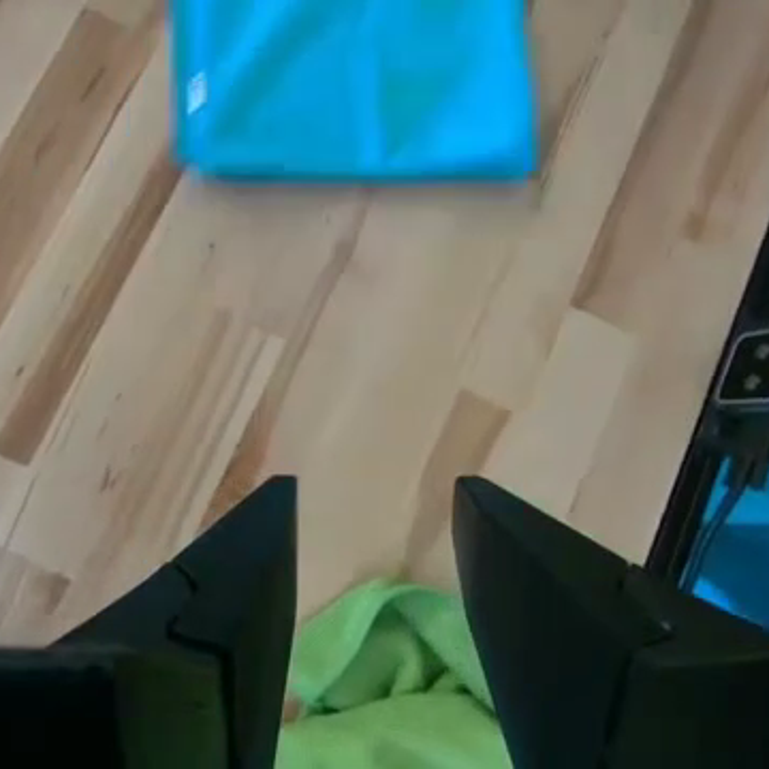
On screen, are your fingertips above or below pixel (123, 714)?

above

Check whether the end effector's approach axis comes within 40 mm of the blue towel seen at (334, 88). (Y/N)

N

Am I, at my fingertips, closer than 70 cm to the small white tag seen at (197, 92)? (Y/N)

Y

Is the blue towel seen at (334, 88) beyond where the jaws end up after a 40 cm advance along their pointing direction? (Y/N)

N

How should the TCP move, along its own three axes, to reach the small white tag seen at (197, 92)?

left 77 mm, up 79 mm, forward 299 mm

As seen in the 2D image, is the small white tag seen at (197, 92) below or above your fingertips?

above

